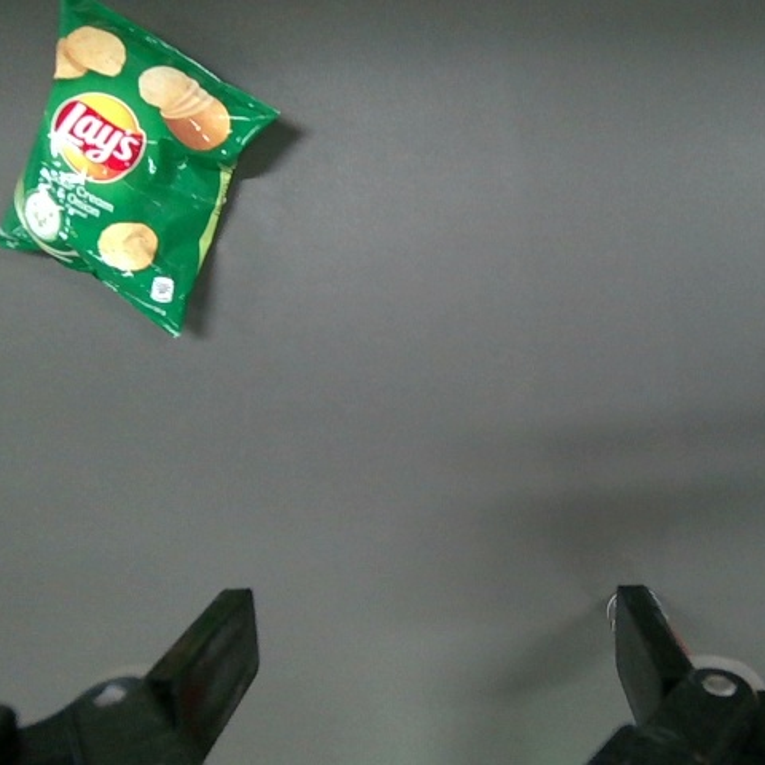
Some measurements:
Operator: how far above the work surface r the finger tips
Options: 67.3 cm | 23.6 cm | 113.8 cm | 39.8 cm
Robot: 39.8 cm
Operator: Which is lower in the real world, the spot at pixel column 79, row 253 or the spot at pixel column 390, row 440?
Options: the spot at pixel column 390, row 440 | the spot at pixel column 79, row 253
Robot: the spot at pixel column 390, row 440
